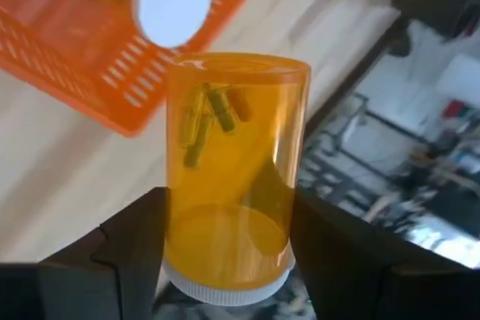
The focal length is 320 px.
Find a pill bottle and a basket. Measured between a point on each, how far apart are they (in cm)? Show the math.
Pill bottle: pixel (238, 92), depth ≈ 7.7 cm
Basket: pixel (44, 29), depth ≈ 18.8 cm
Difference across the image ≈ 11.4 cm
Depth difference = 18.8 - 7.7 = 11.1 cm
Total distance = √(difference across the image² + depth difference²) = √(11.4² + 11.1²) = 15.9 cm
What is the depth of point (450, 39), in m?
0.471
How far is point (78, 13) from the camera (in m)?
0.196
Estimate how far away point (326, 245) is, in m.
0.078
